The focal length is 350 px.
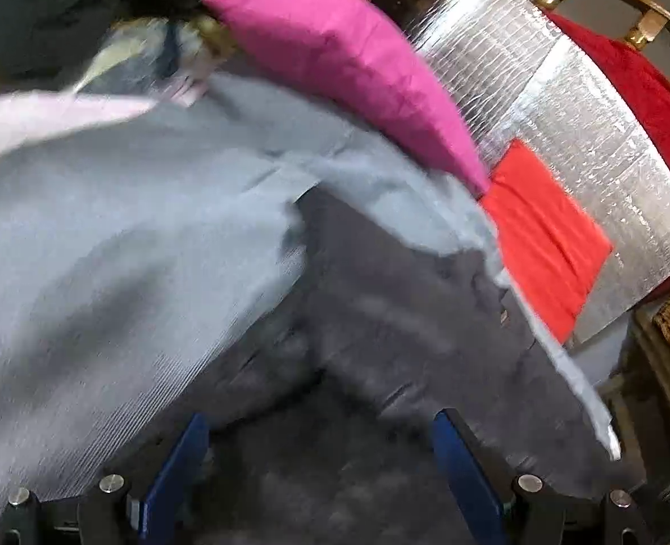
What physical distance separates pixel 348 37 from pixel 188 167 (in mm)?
206

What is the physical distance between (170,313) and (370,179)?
1.005 feet

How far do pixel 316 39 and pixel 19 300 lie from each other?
33.1cm

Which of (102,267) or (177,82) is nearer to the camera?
(102,267)

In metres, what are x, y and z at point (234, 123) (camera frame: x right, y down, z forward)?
(-0.119, -0.184, 0.384)

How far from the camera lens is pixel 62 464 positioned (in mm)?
83

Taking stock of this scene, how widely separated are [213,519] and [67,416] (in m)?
0.070

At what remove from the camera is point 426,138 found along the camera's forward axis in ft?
1.274

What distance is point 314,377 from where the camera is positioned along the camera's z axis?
172 mm

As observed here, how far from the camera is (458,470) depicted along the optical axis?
0.083 metres

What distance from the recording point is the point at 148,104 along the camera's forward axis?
321 millimetres

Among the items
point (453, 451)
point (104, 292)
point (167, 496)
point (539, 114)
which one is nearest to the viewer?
point (167, 496)

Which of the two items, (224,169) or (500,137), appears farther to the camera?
(500,137)

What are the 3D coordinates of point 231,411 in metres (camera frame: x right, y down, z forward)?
(-0.043, 0.057, 0.131)

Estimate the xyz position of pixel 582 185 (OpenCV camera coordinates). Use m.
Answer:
(0.635, -0.247, 0.715)

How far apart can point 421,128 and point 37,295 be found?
1.293ft

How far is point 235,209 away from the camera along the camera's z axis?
0.259 meters

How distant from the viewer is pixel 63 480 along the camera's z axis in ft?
0.261

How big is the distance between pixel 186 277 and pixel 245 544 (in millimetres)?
141

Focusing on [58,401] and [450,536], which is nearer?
[58,401]

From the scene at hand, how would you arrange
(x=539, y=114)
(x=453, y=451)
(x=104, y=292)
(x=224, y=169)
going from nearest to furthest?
1. (x=453, y=451)
2. (x=104, y=292)
3. (x=224, y=169)
4. (x=539, y=114)

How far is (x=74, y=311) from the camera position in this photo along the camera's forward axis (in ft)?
0.416

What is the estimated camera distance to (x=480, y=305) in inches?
14.57
